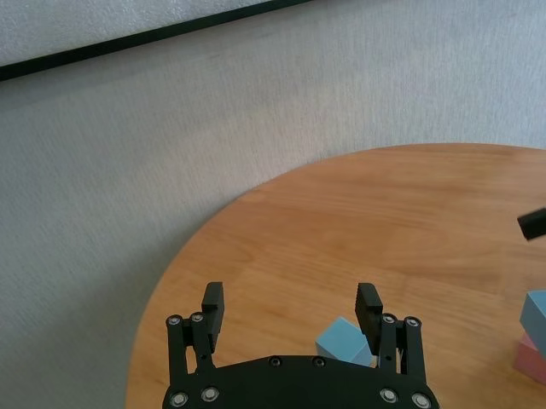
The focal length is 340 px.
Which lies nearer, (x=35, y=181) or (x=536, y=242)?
(x=536, y=242)

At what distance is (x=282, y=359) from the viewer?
0.112m

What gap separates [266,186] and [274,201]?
0.171 ft

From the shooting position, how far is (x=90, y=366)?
522 millimetres

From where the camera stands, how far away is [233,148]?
1.651 feet

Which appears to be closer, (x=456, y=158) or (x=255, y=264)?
(x=255, y=264)

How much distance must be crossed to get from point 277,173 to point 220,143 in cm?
11.6

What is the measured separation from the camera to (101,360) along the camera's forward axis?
0.527m

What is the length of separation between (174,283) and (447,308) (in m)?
0.283

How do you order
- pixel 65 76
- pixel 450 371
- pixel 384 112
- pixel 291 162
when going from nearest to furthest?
1. pixel 450 371
2. pixel 65 76
3. pixel 291 162
4. pixel 384 112

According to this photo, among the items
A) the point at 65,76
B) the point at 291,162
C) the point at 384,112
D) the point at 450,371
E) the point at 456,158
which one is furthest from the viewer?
the point at 384,112

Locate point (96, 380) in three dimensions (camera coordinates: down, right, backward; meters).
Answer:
(0.279, -0.279, -0.536)

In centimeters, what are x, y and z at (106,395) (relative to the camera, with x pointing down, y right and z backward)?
(31.6, -27.3, -55.6)

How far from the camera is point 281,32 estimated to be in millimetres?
470

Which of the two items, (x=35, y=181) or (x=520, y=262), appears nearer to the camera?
(x=520, y=262)

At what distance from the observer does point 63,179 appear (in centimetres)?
40.6

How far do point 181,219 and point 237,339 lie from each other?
0.248 m

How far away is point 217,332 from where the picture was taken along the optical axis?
0.152 meters

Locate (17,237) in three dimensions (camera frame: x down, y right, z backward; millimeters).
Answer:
(36, -308, -405)

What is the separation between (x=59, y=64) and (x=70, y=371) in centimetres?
44.3

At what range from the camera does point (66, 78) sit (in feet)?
1.209

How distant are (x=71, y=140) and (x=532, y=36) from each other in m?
0.968

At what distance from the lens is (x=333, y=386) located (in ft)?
0.332
